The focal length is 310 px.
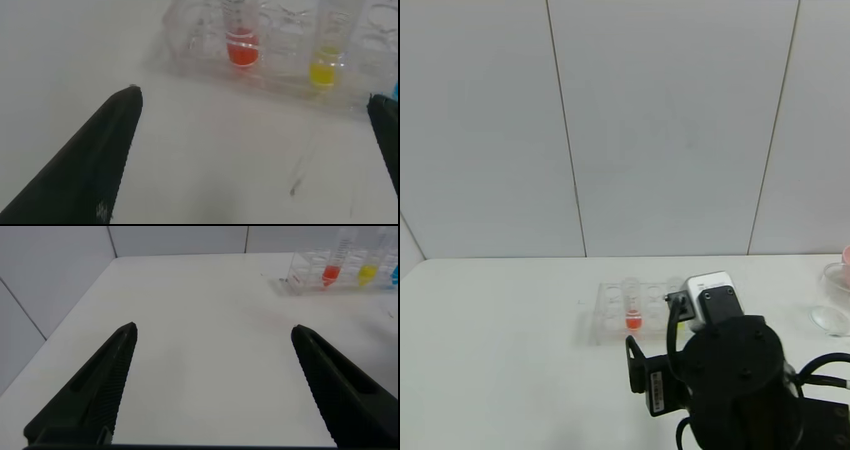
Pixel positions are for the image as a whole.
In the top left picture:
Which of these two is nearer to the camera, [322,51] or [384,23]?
[322,51]

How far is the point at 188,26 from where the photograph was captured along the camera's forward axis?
36.5 centimetres

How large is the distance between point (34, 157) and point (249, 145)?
207 millimetres

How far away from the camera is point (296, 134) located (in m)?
0.271

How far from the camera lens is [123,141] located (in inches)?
4.18

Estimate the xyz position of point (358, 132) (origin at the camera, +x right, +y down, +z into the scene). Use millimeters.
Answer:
(141, 19, 260)

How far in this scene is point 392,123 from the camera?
9.7 centimetres

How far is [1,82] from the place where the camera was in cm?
36.7

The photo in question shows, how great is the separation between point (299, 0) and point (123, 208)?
0.963 feet

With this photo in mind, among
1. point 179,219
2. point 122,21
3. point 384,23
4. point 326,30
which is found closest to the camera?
point 326,30

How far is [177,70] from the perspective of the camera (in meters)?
0.332

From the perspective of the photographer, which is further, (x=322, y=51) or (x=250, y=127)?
(x=250, y=127)

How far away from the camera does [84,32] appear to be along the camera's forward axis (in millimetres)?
387

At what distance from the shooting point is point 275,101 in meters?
0.290

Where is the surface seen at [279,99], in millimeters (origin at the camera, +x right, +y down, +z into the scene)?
(78, -12, 290)

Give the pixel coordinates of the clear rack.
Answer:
[285,46]

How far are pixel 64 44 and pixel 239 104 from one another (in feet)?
0.756

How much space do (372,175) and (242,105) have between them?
12.9cm
